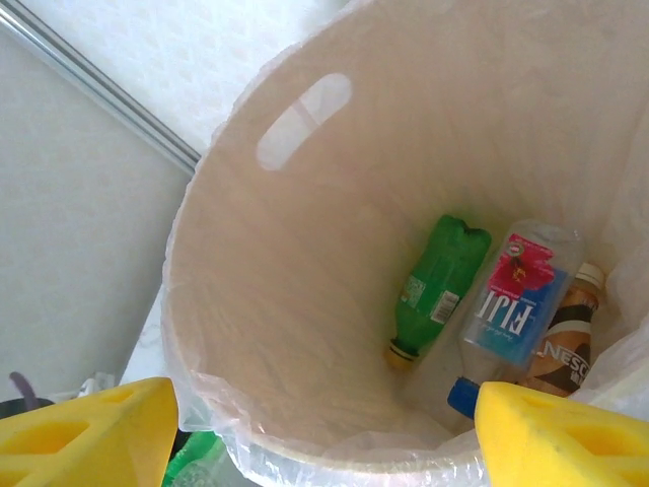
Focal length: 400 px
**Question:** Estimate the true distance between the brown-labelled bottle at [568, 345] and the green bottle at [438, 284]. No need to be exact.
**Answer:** ~11 centimetres.

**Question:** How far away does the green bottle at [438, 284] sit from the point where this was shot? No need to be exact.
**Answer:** ~38 centimetres.

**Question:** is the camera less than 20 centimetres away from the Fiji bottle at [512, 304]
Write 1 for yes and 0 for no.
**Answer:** 0

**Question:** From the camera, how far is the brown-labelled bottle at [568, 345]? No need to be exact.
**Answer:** ~31 centimetres.

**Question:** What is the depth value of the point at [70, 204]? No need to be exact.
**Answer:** ~69 centimetres.

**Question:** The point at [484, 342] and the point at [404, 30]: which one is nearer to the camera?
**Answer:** The point at [404, 30].

